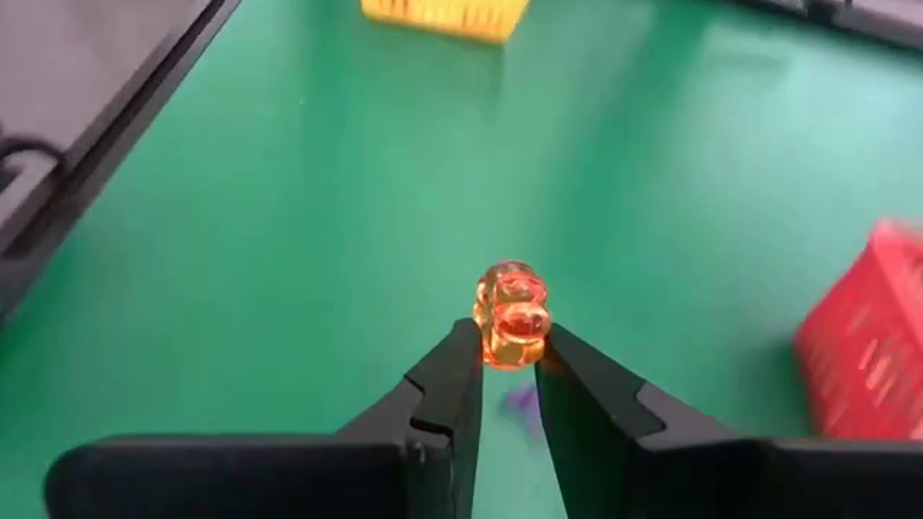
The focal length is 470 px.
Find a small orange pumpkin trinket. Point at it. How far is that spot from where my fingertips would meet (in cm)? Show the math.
Where the fingertips would meet: at (513, 341), depth ≈ 10.9 cm
Small orange pumpkin trinket: at (511, 313), depth ≈ 9.8 cm
Ahead = object depth − fingertip depth = 9.8 − 10.9 = -1.1 cm
Right of the fingertips ≈ -0.1 cm
Down from the fingertips ≈ -0.8 cm
Distance = √(ahead² + right² + down²) = √((-1.1)² + (-0.1)² + (-0.8)²) = 1.4 cm
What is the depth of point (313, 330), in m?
0.153
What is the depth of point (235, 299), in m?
0.153
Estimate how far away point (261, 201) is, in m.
0.180
